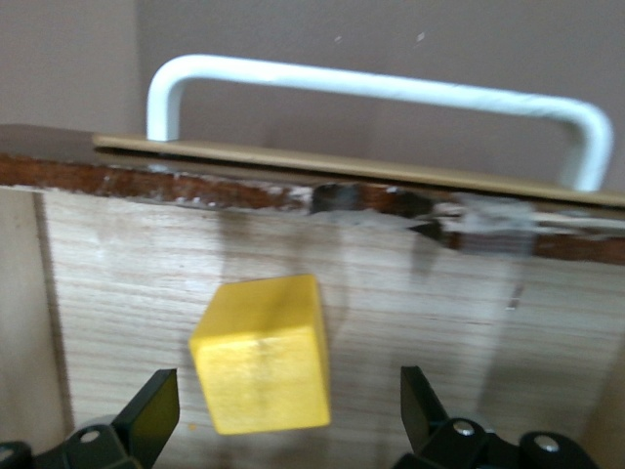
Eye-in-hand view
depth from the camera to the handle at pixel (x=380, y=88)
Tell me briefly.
129 mm.
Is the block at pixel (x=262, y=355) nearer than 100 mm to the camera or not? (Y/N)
N
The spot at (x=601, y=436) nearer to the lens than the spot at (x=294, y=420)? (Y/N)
N
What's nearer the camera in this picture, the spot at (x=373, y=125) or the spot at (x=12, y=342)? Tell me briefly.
The spot at (x=12, y=342) sits closer.
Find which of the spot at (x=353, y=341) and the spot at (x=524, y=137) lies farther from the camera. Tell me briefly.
That's the spot at (x=524, y=137).
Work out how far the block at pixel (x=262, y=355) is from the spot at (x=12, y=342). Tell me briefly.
It comes to 122 mm.
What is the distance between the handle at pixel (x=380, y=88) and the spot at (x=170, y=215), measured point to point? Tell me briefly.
approx 110 mm
